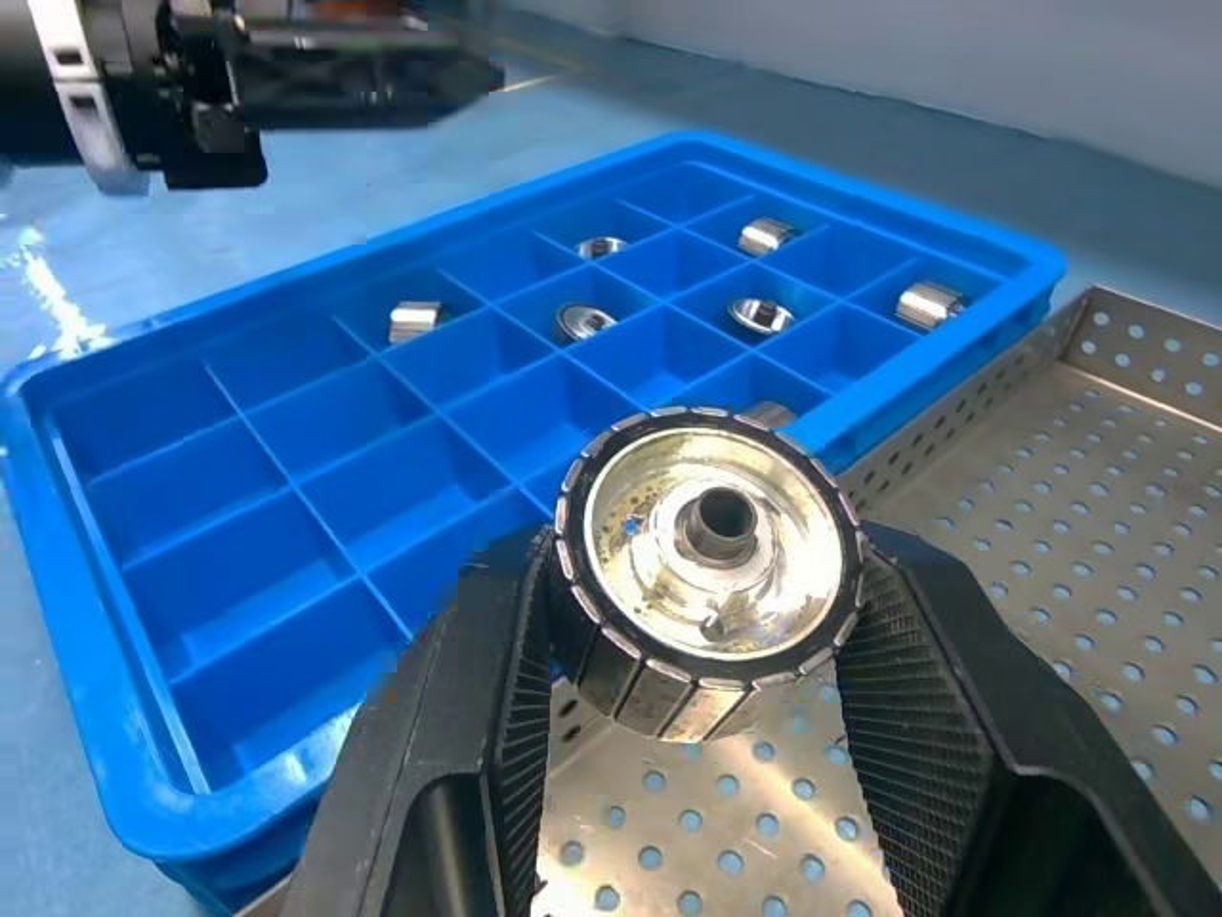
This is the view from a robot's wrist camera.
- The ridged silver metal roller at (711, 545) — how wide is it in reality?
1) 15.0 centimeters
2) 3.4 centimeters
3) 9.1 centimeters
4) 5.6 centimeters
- 2)
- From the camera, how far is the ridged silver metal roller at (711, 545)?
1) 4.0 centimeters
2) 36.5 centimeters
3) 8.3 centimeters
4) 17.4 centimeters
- 3)
